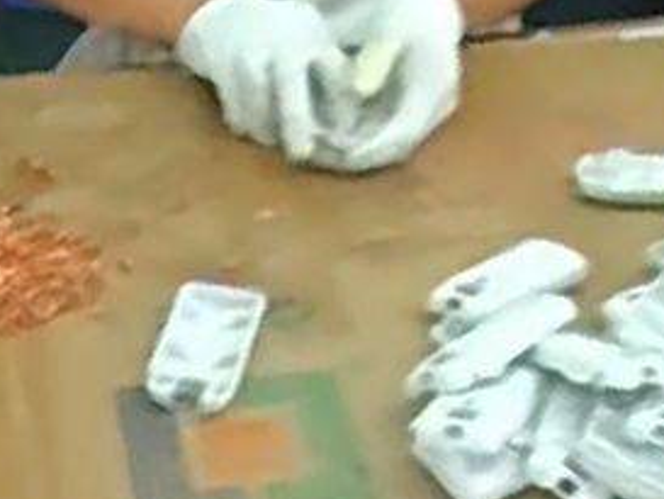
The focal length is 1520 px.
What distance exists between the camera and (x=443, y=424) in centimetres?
69.0

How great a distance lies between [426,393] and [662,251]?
0.188 meters

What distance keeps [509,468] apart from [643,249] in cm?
21.0

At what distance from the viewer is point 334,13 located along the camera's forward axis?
1082 millimetres

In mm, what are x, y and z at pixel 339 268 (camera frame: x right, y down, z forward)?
(4, 11, 842)

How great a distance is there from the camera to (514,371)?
727mm

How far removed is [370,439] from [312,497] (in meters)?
0.048

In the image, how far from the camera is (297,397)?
2.450 ft

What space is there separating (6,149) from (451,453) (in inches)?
14.77

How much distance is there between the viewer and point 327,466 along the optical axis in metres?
0.712

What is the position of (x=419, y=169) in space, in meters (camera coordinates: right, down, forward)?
(0.053, -0.049, 0.939)

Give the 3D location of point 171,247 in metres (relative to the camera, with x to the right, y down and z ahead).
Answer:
(-0.090, -0.001, 0.846)

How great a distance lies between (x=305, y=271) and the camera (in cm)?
83.6

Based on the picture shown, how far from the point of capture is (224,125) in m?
0.963

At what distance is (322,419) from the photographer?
29.03 inches

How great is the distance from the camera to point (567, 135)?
97.1 cm
